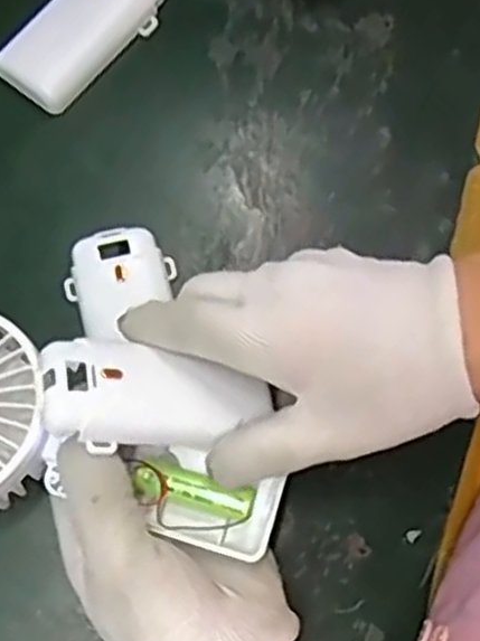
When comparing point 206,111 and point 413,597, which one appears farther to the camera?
point 206,111

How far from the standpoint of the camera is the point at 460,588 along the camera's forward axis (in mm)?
326

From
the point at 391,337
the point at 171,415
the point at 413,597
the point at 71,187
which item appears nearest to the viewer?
the point at 391,337

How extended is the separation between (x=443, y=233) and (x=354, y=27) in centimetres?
12.5

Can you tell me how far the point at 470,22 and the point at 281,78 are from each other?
0.11 metres

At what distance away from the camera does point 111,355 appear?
1.074 feet

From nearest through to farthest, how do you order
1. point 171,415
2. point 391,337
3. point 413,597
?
point 391,337 → point 171,415 → point 413,597

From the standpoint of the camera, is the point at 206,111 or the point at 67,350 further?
the point at 206,111

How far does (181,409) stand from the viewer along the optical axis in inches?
12.71

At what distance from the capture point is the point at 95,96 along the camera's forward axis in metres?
0.44

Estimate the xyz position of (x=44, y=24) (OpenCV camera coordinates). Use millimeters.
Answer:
(-101, -152, 440)

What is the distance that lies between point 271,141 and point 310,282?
14.8cm

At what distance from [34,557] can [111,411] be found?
9.2cm

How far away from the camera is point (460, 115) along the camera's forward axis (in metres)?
0.45

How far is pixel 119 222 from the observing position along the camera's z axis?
41.5 centimetres

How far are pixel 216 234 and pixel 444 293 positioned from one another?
0.14m

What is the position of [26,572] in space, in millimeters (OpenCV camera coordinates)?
(-94, 111, 353)

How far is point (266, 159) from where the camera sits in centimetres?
43.1

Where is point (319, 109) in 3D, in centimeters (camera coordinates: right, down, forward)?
(4.0, -10.7, 43.9)

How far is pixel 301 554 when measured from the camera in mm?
364

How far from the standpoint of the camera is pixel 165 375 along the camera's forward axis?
0.33 metres

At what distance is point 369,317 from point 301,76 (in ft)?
0.65
